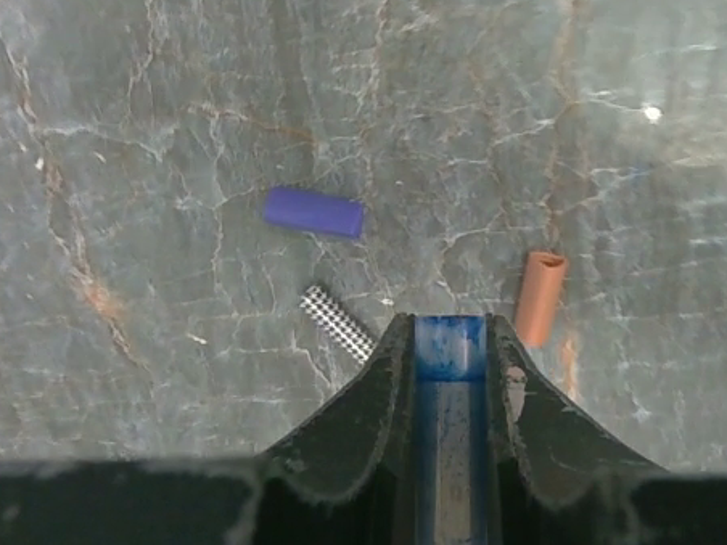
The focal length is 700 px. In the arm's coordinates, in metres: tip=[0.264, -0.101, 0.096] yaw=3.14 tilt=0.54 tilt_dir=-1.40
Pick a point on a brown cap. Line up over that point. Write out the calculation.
Brown cap: pixel (544, 275)
Where the gripper would land: (482, 212)
Gap right in the image ≈ 0.020 m
Gap up in the image ≈ -0.019 m
Image right, in the arm's axes = (cos(yaw), sin(yaw)) = (cos(3.14), sin(3.14)) = (-1.000, 0.002)
Image up, in the arm's axes = (-sin(yaw), cos(yaw)) = (-0.002, -1.000)
Move = gap right × image right + gap up × image up = 0.020 × (-1.000, 0.002) + (-0.019) × (-0.002, -1.000) = (-0.020, 0.019) m
Target = tip + move = (0.264, -0.101) + (-0.020, 0.019) = (0.244, -0.082) m
Distance to move = √((-0.020)² + 0.019²) = 0.028 m
Already lined up (within 0.02 m)? 0.028 ≥ 0.02, so no
